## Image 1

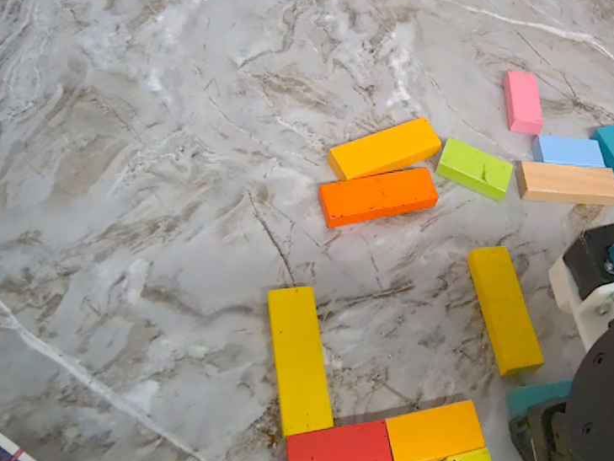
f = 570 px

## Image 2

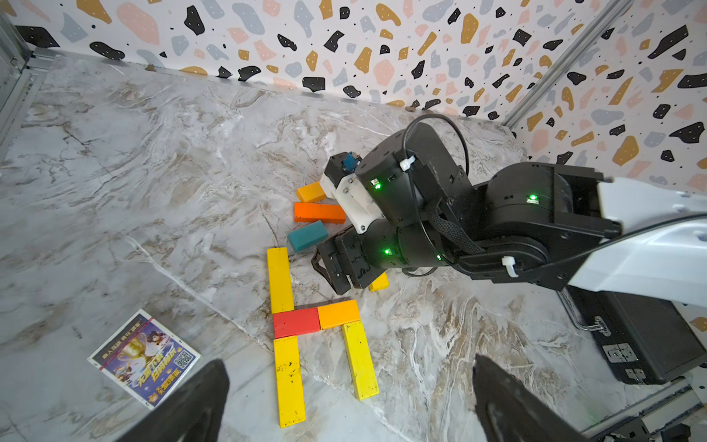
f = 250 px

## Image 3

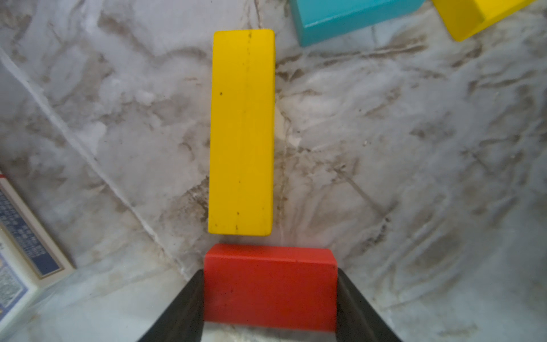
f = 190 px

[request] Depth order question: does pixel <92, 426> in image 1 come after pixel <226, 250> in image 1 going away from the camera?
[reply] No
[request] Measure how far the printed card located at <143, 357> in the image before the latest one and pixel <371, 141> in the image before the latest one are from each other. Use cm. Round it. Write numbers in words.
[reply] Fifty-one centimetres
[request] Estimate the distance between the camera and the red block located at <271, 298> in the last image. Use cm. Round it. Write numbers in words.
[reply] Eight centimetres
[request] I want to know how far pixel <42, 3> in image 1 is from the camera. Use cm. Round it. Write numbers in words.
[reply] Fifty-one centimetres
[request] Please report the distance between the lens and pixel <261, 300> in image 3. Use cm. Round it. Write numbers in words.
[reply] Eight centimetres
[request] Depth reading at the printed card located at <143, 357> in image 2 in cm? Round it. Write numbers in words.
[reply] Twenty-seven centimetres
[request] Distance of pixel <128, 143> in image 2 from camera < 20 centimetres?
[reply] No
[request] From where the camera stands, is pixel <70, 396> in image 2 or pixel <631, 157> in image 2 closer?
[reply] Pixel <70, 396> in image 2
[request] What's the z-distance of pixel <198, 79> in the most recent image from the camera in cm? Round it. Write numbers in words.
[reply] Eleven centimetres
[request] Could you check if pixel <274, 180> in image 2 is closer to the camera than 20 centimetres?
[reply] No
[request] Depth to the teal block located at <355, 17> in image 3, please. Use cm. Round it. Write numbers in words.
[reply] Nine centimetres
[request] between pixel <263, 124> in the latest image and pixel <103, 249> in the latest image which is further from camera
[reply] Pixel <103, 249> in the latest image
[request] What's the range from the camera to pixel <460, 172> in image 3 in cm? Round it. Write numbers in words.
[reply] Nine centimetres
